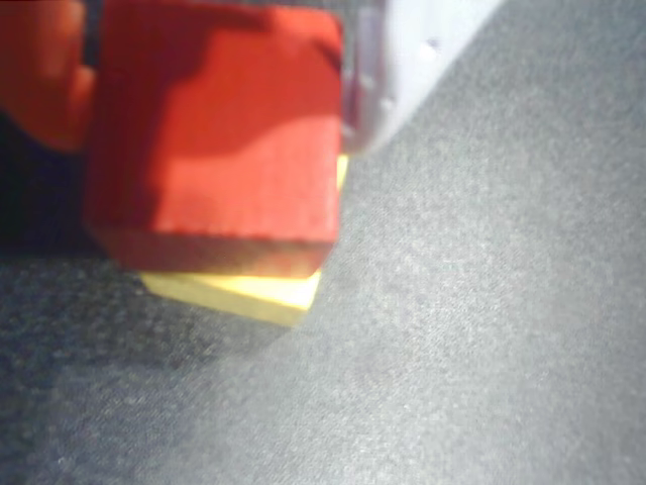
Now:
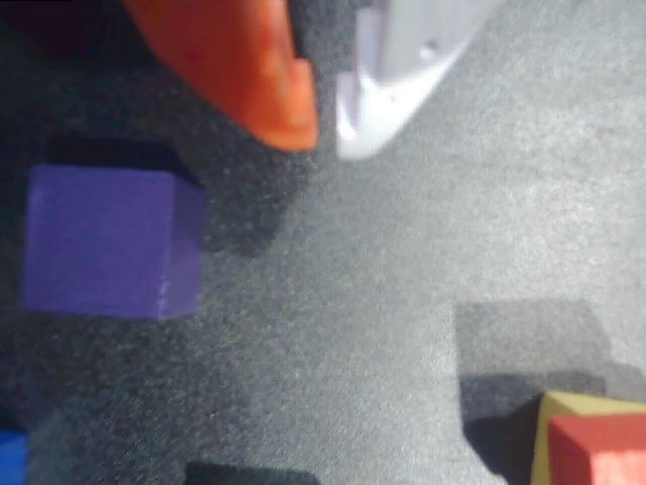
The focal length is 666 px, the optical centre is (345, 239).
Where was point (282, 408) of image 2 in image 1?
out of view
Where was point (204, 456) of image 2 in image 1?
out of view
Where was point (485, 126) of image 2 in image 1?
out of view
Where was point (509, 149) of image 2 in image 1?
out of view
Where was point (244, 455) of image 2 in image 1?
out of view
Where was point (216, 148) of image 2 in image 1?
out of view
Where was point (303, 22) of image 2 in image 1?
out of view
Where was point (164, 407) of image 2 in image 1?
out of view
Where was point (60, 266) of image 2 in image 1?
out of view
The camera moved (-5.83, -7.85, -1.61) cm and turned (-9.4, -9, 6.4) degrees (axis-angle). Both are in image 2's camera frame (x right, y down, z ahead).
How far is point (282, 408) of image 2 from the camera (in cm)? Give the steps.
Match in image 1: out of view, so can't triangulate
Depth by eye ≈ 15.8 cm
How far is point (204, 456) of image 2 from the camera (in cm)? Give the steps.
Match in image 1: out of view, so can't triangulate
Depth by eye ≈ 15.8 cm
